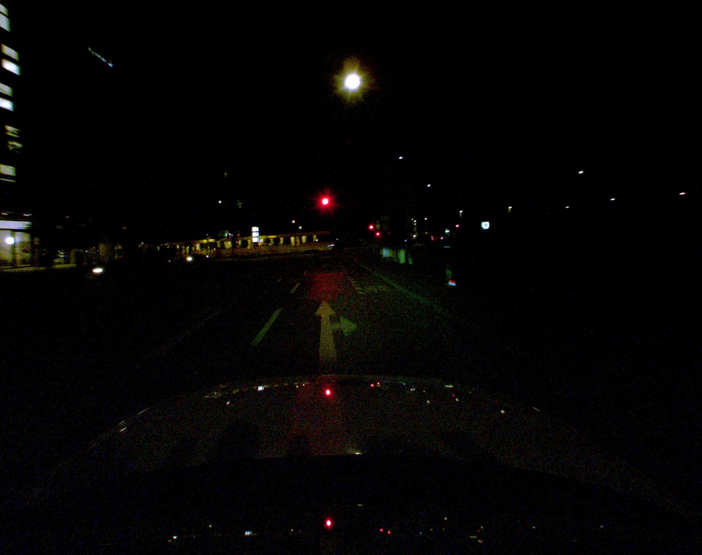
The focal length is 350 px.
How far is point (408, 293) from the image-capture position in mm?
10449

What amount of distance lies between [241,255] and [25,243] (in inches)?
1239

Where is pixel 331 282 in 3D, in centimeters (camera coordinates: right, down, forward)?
(-77, 20, 1386)

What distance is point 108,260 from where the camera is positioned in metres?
27.5

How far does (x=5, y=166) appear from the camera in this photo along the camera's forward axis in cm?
2263

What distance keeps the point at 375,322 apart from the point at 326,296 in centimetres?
335

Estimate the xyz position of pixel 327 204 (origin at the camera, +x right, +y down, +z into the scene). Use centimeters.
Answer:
(-248, -761, 3634)

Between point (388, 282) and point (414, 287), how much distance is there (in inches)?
94.6

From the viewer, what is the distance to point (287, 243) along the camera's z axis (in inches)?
2163

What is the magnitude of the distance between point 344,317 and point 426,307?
217 centimetres

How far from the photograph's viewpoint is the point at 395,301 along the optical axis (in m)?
9.26

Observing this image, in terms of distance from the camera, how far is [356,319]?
7.20m

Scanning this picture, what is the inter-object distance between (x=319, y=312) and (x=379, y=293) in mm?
3312

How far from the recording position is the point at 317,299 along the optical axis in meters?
9.67

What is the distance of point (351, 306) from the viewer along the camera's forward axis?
28.4 ft

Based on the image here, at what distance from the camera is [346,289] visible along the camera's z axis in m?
11.6

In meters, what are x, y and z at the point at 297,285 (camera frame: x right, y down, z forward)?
(-2.00, 0.30, 13.04)
